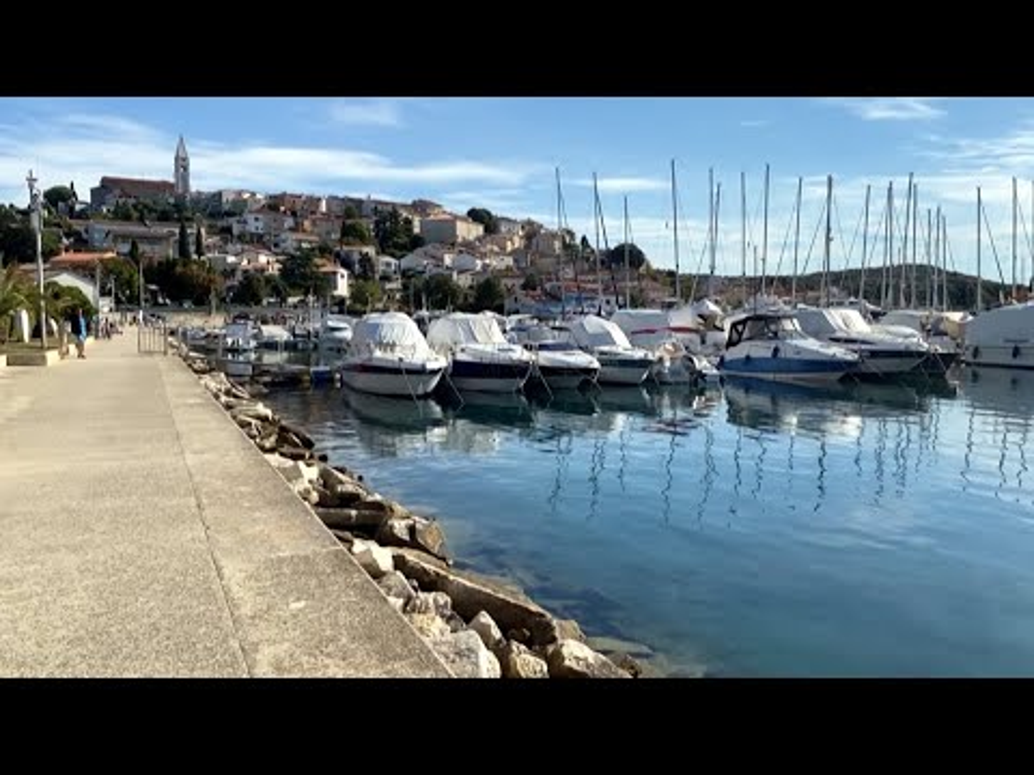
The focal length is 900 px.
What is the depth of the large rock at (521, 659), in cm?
653.9
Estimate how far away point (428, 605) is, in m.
7.410
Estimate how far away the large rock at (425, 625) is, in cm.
659.8
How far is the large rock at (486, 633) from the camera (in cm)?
711.7
